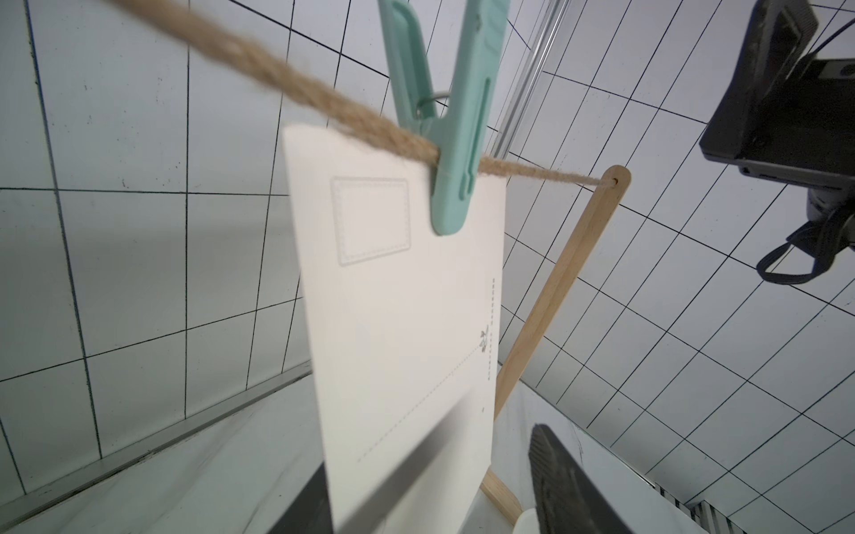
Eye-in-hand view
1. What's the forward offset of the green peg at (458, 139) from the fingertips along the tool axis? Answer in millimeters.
15 mm
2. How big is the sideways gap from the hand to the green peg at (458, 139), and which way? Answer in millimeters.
right by 4 mm
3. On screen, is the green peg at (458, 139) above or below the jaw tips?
above
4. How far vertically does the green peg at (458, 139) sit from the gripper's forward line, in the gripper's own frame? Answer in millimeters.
up by 81 mm
